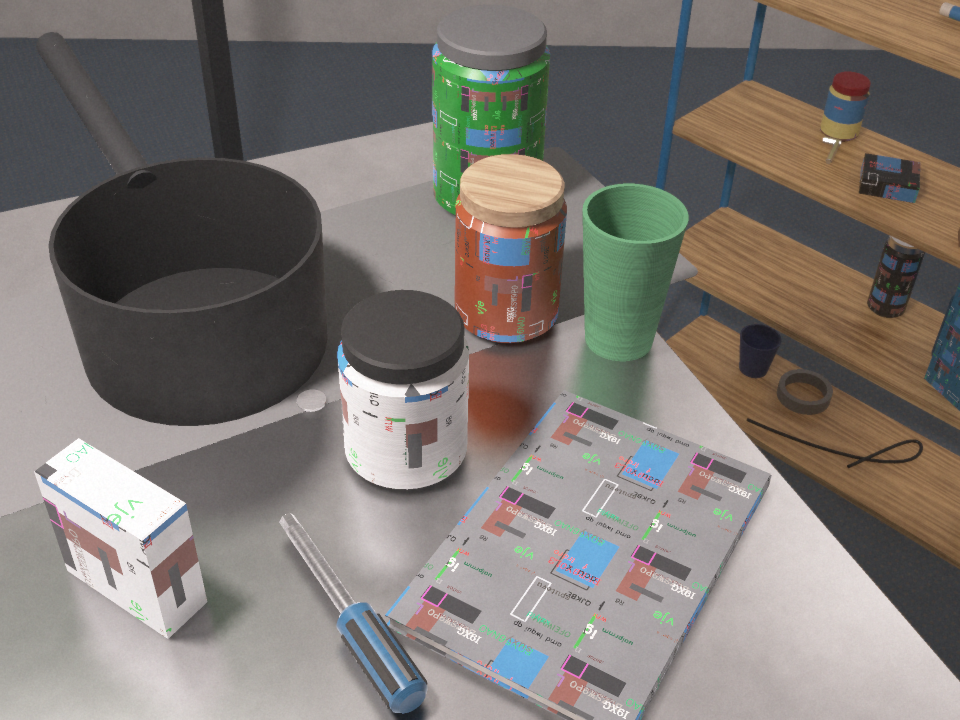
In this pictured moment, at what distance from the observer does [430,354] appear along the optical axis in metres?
0.650

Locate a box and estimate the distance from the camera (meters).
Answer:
(123, 536), 0.583 meters

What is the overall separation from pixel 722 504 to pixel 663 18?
8.768 ft

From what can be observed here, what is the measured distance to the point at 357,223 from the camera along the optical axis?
0.919 m

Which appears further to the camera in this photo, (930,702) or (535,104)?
(535,104)

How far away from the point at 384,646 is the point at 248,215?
1.180 ft

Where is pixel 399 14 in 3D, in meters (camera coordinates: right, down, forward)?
(-0.215, -0.923, 3.130)

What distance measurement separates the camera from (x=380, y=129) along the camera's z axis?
2842 mm

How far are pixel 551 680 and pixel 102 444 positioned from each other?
32.3 cm

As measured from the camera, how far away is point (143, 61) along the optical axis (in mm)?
3074

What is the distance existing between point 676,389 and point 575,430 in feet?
0.289

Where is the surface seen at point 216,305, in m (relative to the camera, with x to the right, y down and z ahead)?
(-0.155, -0.032, 0.689)

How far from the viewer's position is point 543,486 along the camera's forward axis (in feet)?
2.302

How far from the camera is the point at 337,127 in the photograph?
2.845 meters

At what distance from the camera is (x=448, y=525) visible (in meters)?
0.691

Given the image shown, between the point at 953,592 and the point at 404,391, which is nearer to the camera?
the point at 404,391

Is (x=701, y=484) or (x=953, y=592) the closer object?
(x=701, y=484)

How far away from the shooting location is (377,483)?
70.5 centimetres

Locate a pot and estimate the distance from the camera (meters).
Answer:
(186, 263), 0.857 meters
